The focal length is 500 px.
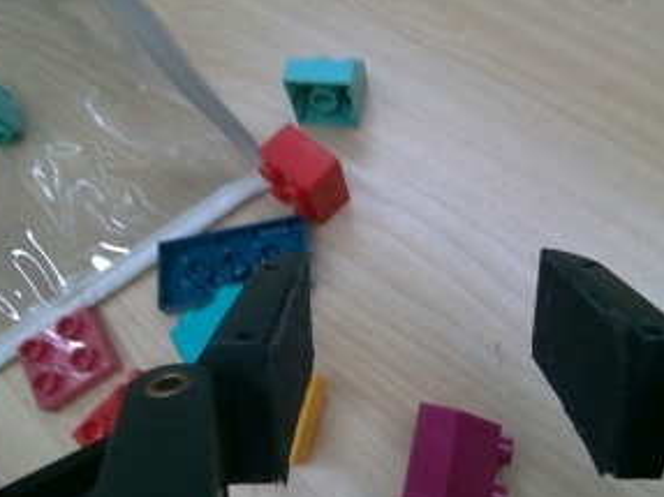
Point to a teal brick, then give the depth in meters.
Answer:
(325, 88), 0.231 meters

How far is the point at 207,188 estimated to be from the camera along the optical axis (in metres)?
0.248

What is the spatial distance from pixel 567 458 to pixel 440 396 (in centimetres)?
5.0

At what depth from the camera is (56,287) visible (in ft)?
0.784

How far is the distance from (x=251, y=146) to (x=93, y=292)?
0.093 metres

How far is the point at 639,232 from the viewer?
0.202m

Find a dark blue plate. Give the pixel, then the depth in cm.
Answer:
[220,264], 21.6 cm

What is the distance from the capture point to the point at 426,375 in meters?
0.194

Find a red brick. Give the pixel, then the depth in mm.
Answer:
(304,174), 205 mm

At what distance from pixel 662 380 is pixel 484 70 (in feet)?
0.711

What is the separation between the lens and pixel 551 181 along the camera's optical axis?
0.718 feet

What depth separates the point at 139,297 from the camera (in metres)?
0.231

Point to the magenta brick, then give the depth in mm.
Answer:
(454, 461), 151 mm

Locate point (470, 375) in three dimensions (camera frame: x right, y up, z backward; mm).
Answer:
(54, -50, -191)

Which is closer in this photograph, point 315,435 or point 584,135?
point 315,435

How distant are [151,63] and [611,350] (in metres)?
0.286

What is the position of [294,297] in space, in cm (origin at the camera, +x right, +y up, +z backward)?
(-0.6, -0.9, -9.1)

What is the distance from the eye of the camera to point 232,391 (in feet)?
0.242

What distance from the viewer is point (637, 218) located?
0.672 feet

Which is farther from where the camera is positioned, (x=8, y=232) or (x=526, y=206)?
(x=8, y=232)

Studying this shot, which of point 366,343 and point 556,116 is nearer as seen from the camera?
point 366,343
